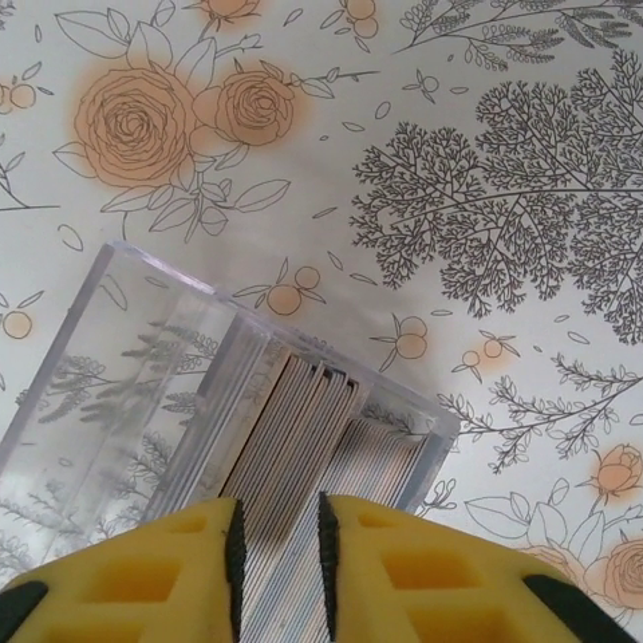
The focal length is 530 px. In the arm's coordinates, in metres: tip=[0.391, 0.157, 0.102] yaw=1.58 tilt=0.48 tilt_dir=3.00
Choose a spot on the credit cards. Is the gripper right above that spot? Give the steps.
Credit cards: pixel (306, 415)
Where the gripper would land: (269, 472)
Error right in the image ≈ 0.009 m
Error up in the image ≈ 0.014 m
Image right, in the arm's axes = (cos(yaw), sin(yaw)) = (cos(1.58), sin(1.58)) = (-0.009, 1.000)
Image up, in the arm's axes = (-sin(yaw), cos(yaw)) = (-1.000, -0.009)
Move = error right × image right + error up × image up = 0.009 × (-0.009, 1.000) + 0.014 × (-1.000, -0.009) = (-0.014, 0.009) m
New position = tip + move = (0.391, 0.157) + (-0.014, 0.009) = (0.377, 0.166) m
Distance to move = √((-0.014)² + 0.009²) = 0.017 m
Lined up (within 0.02 m)? 0.017 < 0.02, so yes
